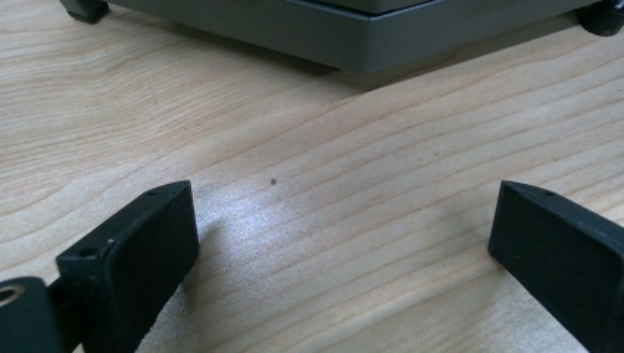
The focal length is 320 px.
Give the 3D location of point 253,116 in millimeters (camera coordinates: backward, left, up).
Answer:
(-159, 29, 30)

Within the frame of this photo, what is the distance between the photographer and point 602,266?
0.07 m

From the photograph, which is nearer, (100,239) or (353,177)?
(100,239)

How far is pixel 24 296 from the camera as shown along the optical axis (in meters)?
0.05

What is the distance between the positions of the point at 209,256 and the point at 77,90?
11.9cm

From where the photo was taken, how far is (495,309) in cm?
11.7

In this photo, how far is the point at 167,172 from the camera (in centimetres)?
14.4

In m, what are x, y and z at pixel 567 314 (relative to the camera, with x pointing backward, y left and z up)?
(-0.077, -0.062, -0.033)

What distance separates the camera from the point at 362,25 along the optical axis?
0.13m

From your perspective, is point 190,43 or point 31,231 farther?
point 190,43

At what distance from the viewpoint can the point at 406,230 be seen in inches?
5.15

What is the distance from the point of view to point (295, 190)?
14.0 centimetres

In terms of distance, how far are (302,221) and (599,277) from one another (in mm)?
93

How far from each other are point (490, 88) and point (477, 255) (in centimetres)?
9.5

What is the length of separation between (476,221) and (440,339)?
53 mm

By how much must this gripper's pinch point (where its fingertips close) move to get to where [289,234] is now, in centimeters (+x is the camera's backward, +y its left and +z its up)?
(-1.7, 1.9, -1.6)

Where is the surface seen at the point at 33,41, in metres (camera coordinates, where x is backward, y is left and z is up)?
(-0.179, 0.158, 0.076)

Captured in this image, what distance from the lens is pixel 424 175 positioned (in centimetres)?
14.7

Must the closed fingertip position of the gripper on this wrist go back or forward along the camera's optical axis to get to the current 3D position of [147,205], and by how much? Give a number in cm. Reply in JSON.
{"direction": "back", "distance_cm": 3.5}

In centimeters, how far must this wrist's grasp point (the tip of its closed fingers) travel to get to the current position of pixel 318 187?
2.9

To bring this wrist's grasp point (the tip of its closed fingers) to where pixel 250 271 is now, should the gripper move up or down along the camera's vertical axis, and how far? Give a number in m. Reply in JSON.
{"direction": "down", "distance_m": 0.029}

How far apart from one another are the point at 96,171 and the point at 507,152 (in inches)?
7.60

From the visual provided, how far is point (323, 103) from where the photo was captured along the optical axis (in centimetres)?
16.5

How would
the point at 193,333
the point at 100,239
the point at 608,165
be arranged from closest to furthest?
the point at 100,239 → the point at 193,333 → the point at 608,165

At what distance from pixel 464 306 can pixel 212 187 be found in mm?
111

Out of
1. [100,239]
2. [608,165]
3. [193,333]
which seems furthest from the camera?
[608,165]
